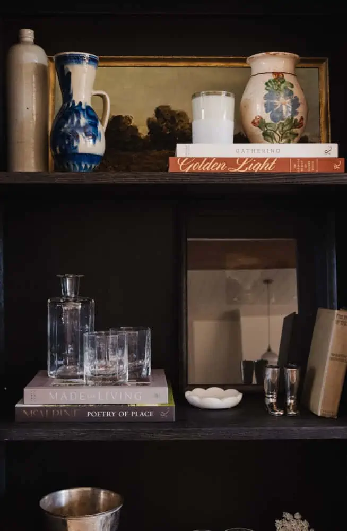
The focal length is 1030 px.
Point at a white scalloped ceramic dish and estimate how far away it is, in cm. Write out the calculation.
Position in the image: (213, 397)
Endpoints: (185, 396), (241, 399)
Size in pixels = sqrt((241 - 185)**2 + (399 - 396)**2) = 56 px
True size ~ 10.4 cm
Distance from the camera = focal length * true size / size in pixels = 1030 * 10.4 / 56 = 191.3 cm
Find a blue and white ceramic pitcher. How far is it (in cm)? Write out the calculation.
Position in the image: (78, 114)
Endpoints: (78, 51), (79, 170)
Size in pixels = sqrt((79 - 78)**2 + (170 - 51)**2) = 119 px
True size ~ 21.6 cm
Distance from the camera = focal length * true size / size in pixels = 1030 * 21.6 / 119 = 187.0 cm
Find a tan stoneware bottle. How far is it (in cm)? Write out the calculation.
Position in the image: (27, 105)
Endpoints: (26, 29), (27, 170)
Size in pixels = sqrt((27 - 26)**2 + (170 - 29)**2) = 141 px
True size ~ 26.1 cm
Distance from the camera = focal length * true size / size in pixels = 1030 * 26.1 / 141 = 190.7 cm
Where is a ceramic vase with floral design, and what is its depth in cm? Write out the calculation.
Position in the image: (274, 100)
Endpoints: (272, 51), (274, 143)
Size in pixels = sqrt((274 - 272)**2 + (143 - 51)**2) = 92 px
True size ~ 16.9 cm
Distance from the camera = focal length * true size / size in pixels = 1030 * 16.9 / 92 = 189.2 cm
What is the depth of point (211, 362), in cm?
202.7
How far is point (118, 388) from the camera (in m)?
1.824
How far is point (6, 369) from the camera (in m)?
2.041
